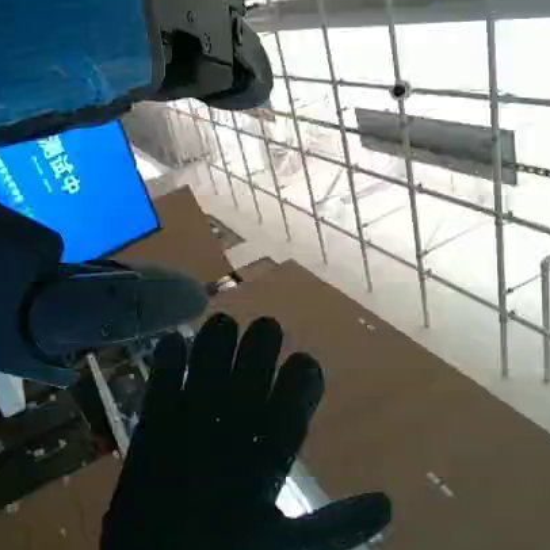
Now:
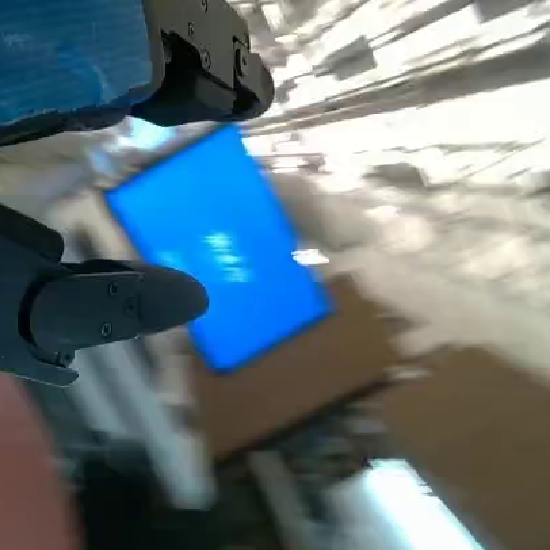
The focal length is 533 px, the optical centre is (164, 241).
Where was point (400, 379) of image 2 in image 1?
[224, 289]
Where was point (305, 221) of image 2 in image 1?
[152, 134]
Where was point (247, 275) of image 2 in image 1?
[83, 187]
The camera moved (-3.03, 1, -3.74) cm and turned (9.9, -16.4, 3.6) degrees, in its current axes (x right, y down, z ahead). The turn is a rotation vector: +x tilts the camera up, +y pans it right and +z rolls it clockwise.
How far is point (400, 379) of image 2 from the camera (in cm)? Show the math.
Match in image 1: (224, 289)
Lens distortion: small
With the camera's turn undone = (224, 289) rotated by (-9.9, 16.4, -3.6) degrees = (400, 383)
Parallax in y = 383 - 379 = 4 px, too small to triangulate
Estimated depth ≈ 373.1 cm
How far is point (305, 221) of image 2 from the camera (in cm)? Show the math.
Match in image 1: (152, 134)
Lens distortion: small
With the camera's turn undone = (152, 134) rotated by (-9.9, 16.4, -3.6) degrees = (303, 222)
Parallax in x = 303 - 305 = -2 px, too small to triangulate
Estimated depth ≈ 571.9 cm
